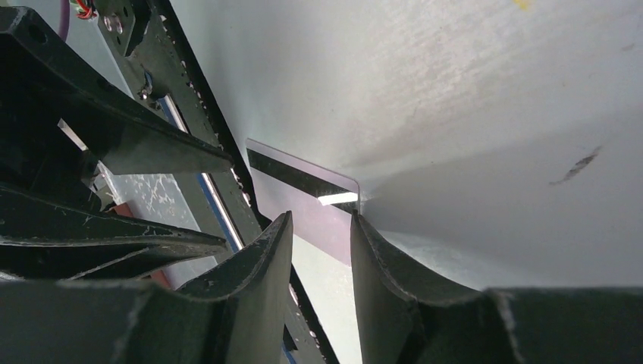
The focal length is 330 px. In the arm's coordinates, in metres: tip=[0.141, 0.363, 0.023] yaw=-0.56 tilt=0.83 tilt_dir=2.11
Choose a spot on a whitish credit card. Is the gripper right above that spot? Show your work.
Whitish credit card: at (299, 178)
Where the gripper would land: (339, 207)
Error right in the image ≈ -0.028 m
Error up in the image ≈ 0.005 m
Image right, in the arm's axes = (cos(yaw), sin(yaw)) = (cos(-0.56), sin(-0.56)) = (0.847, -0.531)
Image up, in the arm's axes = (-sin(yaw), cos(yaw)) = (0.531, 0.847)
Move = error right × image right + error up × image up = -0.028 × (0.847, -0.531) + 0.005 × (0.531, 0.847) = (-0.021, 0.019) m
Target = tip + move = (0.141, 0.363) + (-0.021, 0.019) = (0.120, 0.382) m
Length of the move = √((-0.021)² + 0.019²) = 0.028 m
Lined up (within 0.02 m)? 0.028 ≥ 0.02, so no
